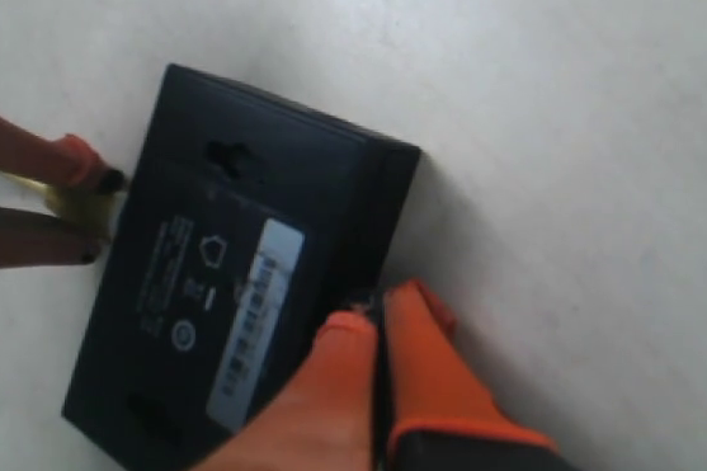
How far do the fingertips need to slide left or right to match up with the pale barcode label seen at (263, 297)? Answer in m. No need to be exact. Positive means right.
-0.02
